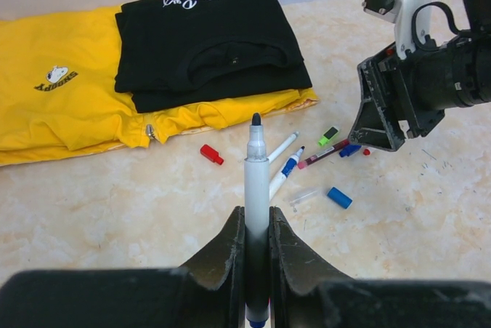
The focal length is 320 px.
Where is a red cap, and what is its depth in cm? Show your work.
Position in the image: (209, 153)
Endpoints: (202, 147), (222, 162)
Apparent span = sqrt((222 - 202)**2 + (162 - 147)**2) = 25 px
Physical span ~ 3.4 cm
Depth = focal length * physical span / apparent span = 320 * 3.4 / 25 = 43.5 cm
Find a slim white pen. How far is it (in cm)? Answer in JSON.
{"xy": [256, 161], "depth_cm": 11.0}
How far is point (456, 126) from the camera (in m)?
0.49
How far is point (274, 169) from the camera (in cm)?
42.9
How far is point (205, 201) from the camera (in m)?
0.40
